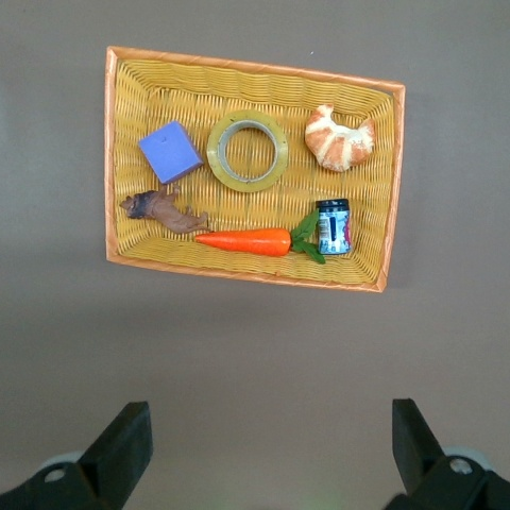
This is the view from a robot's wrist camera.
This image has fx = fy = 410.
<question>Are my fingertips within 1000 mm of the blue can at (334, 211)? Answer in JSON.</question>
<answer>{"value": true}</answer>
